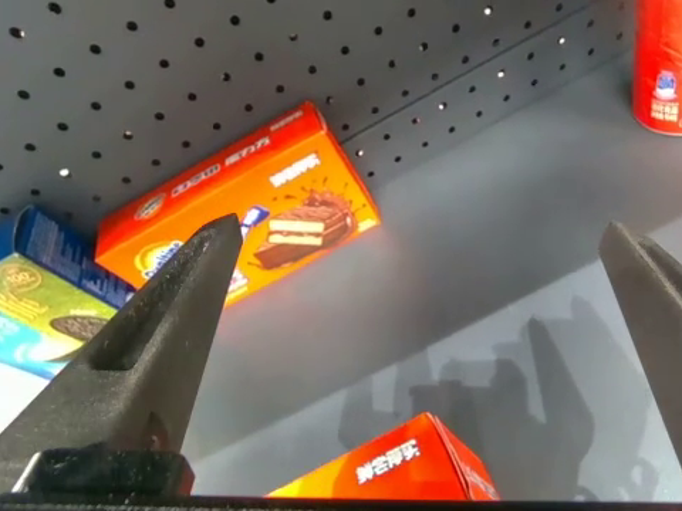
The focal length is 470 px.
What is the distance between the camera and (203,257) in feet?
0.357

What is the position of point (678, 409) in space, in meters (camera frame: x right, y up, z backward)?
(0.066, -0.030, -0.087)

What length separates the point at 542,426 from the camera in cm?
24.3

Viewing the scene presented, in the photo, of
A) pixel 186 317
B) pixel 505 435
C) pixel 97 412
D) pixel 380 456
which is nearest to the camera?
pixel 97 412

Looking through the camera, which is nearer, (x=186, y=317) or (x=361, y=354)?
(x=186, y=317)

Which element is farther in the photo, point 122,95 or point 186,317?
point 122,95

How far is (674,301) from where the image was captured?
0.281 feet

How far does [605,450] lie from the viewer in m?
0.224

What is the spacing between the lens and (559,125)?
35.6 centimetres

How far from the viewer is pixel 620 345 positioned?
0.820 ft

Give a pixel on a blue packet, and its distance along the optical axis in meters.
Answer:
[14, 284], 0.300 meters

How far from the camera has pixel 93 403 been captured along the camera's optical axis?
0.076 metres

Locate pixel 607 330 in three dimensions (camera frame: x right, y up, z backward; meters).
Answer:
(0.152, -0.042, -0.257)

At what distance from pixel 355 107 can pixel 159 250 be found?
169 mm

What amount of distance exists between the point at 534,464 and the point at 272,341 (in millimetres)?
193

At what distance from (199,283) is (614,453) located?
223 millimetres

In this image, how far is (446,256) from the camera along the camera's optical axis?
0.329m

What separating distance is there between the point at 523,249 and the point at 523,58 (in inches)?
5.82
